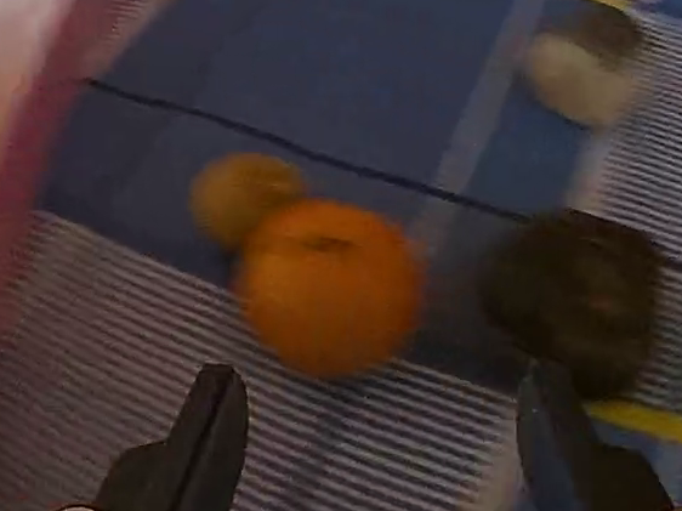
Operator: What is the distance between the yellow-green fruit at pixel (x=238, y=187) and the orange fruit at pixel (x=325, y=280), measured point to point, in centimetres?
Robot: ~4.4 centimetres
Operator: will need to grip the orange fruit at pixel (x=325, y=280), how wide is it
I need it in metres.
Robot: ~0.042 metres
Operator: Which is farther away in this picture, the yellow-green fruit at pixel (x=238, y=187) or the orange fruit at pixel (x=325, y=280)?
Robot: the yellow-green fruit
